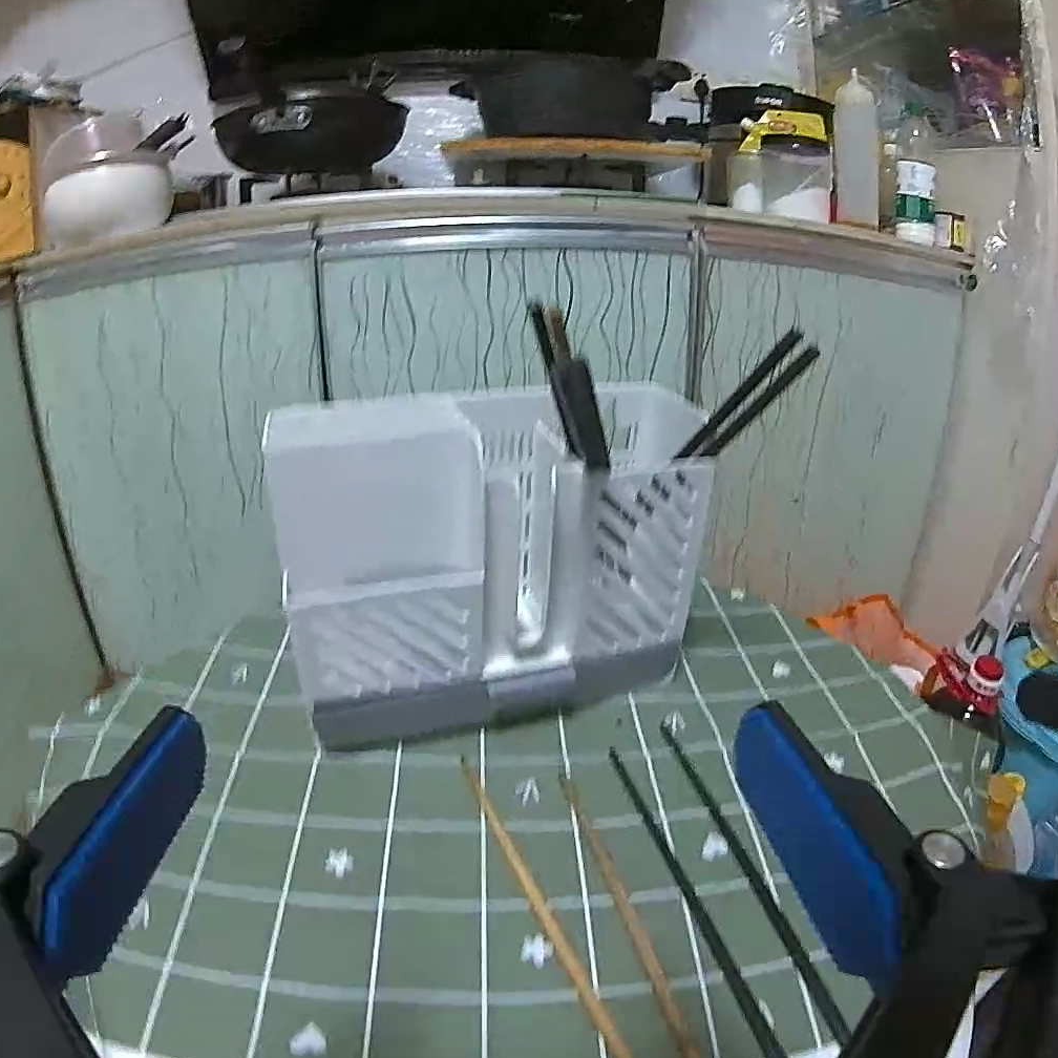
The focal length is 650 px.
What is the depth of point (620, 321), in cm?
72.1
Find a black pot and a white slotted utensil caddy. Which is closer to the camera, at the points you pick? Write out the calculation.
Black pot: at (526, 97), depth ≈ 80.4 cm
White slotted utensil caddy: at (467, 579), depth ≈ 33.3 cm
Compare the depths: 33.3 < 80.4
Answer: white slotted utensil caddy
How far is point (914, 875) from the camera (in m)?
0.058
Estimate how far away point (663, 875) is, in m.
0.280
